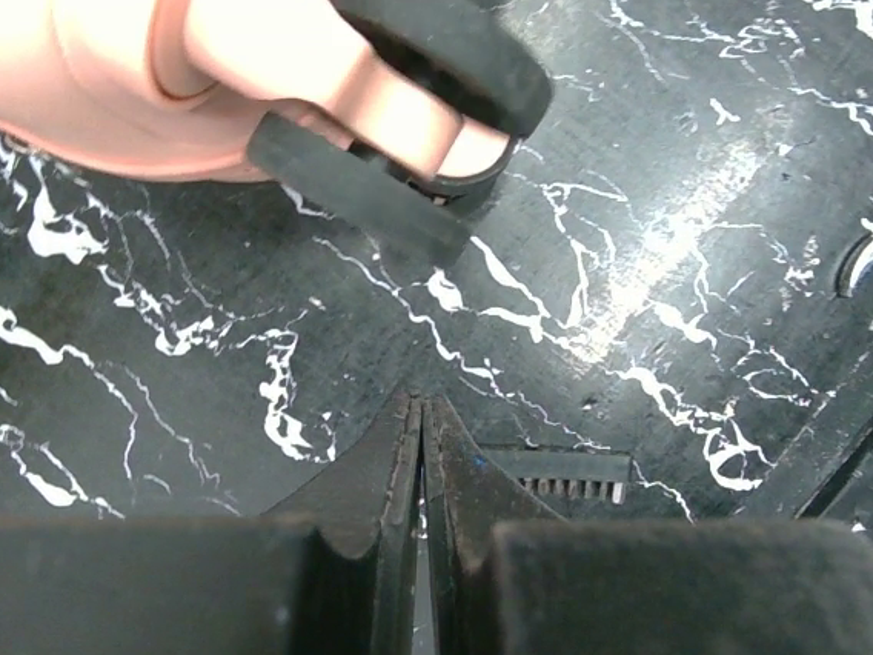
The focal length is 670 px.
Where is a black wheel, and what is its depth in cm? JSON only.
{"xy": [435, 36], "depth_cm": 12.5}
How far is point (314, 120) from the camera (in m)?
0.136
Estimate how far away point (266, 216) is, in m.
0.327
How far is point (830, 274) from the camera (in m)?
0.325
